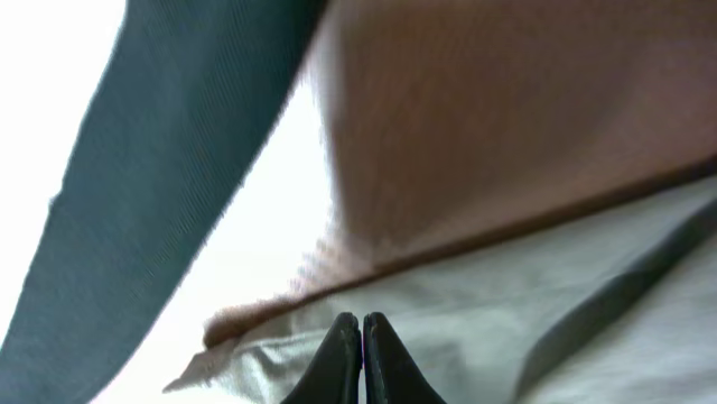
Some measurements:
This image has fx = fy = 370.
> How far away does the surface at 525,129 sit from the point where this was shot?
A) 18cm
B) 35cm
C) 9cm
C
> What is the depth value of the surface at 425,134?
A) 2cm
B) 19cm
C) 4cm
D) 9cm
D
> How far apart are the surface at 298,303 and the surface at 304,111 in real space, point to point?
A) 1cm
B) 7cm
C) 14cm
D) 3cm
B
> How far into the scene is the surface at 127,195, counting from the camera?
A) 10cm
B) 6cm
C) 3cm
A
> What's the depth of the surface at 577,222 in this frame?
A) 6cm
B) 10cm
B
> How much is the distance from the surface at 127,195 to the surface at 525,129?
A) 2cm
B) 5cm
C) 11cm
C
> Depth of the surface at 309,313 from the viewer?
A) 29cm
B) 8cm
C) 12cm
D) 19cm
C
